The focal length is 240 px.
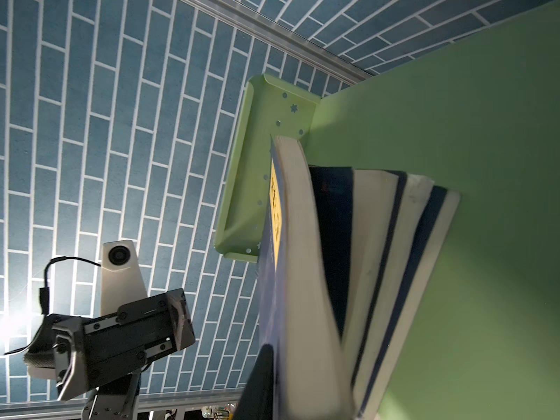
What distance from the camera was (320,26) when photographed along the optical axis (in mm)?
488

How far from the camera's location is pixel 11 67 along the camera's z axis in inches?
18.01

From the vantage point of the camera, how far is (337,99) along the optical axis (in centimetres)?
24.1

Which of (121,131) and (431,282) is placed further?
(121,131)

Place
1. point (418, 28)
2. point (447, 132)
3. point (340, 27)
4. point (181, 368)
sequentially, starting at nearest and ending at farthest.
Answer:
point (447, 132) < point (418, 28) < point (340, 27) < point (181, 368)

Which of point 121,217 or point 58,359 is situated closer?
point 58,359

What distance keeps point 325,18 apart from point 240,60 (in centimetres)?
20.3

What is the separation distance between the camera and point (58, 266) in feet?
1.843

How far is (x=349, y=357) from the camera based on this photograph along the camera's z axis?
4.72 inches

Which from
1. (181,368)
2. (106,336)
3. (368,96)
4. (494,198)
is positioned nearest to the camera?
(494,198)

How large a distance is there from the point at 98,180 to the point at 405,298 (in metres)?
0.637

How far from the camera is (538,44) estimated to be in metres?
0.096

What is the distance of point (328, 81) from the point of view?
0.623m

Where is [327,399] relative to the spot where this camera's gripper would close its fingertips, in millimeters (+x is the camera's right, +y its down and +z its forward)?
(11, -10, -35)

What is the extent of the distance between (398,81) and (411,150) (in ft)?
0.175

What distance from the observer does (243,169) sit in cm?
27.6

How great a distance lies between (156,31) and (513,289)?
0.650 meters

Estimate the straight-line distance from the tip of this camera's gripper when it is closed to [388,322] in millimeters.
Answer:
63

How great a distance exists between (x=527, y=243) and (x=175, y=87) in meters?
0.610

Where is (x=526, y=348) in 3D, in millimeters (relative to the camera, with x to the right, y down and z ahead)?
(89, 46, 81)

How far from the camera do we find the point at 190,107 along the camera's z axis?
553mm

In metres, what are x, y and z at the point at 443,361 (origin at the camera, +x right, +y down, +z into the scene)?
(0.076, 0.065, 0.105)

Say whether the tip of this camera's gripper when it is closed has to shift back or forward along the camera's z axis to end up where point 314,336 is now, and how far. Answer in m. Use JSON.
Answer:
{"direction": "back", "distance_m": 0.026}

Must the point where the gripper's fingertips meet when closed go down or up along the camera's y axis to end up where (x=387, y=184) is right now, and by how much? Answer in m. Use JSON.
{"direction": "up", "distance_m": 0.065}

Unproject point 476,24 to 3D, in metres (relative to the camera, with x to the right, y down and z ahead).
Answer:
(0.286, -0.252, 0.348)

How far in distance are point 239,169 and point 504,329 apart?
244 millimetres

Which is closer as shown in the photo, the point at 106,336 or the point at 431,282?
the point at 431,282
